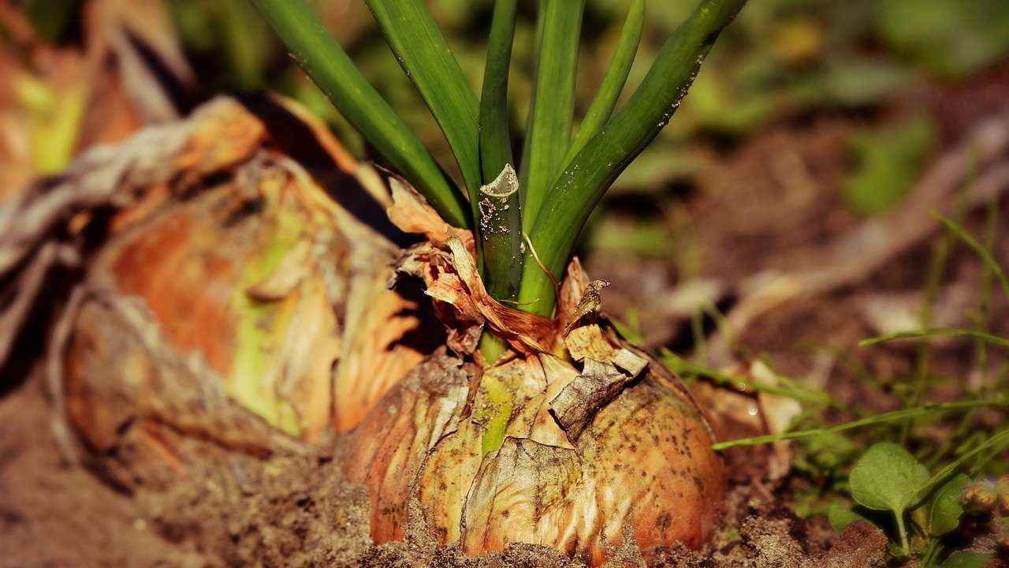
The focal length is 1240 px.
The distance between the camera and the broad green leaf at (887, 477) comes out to 27.3 centimeters.
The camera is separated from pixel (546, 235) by 27.6 centimeters.
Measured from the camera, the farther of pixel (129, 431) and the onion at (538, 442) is pixel (129, 431).
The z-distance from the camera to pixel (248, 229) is 33.5 centimeters.
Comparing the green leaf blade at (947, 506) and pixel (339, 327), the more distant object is pixel (339, 327).
